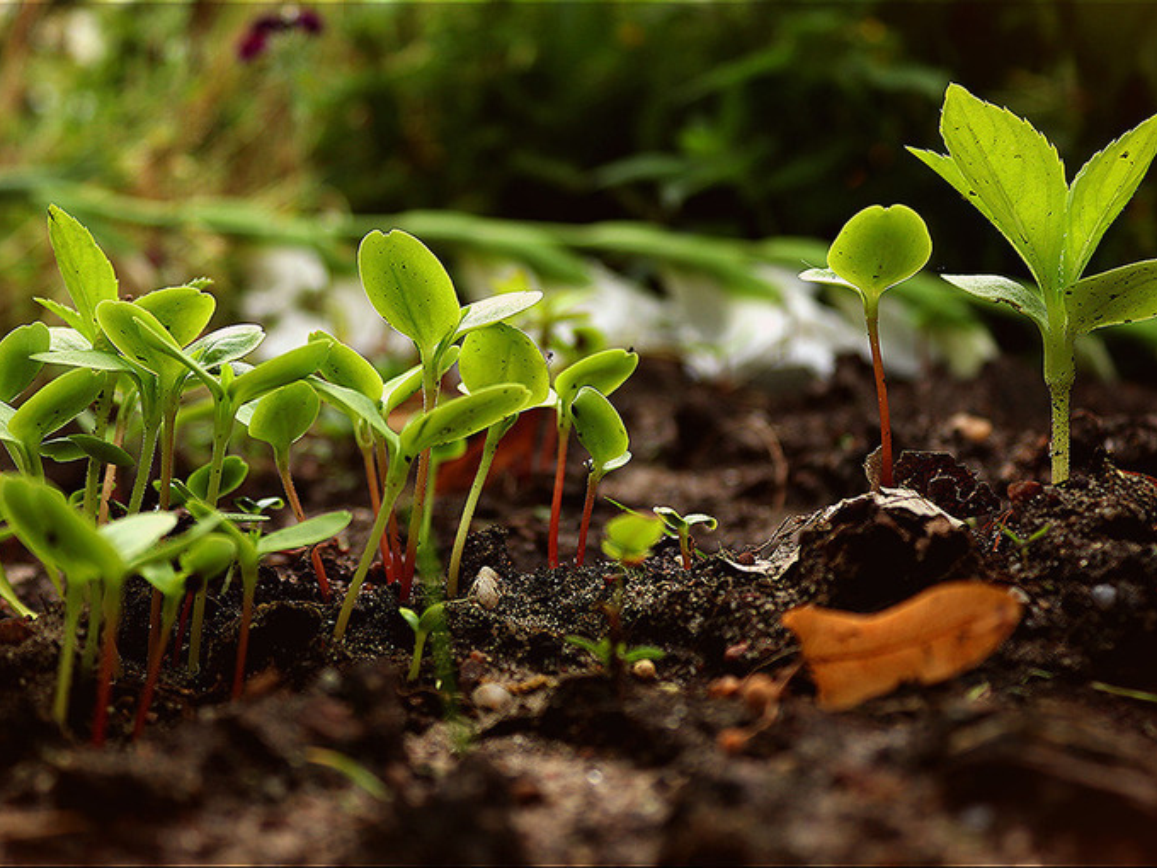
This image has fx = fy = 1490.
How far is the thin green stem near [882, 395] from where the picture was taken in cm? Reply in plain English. It's roughly 23.8 cm from the lens.
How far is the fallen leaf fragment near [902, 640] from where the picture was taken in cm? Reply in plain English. It's roughly 19.7 cm from the lens.
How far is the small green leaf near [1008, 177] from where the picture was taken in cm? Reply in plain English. It's roughly 22.2 cm from the lens.
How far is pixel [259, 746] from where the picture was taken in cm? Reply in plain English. It's roughly 18.9 cm from the lens.
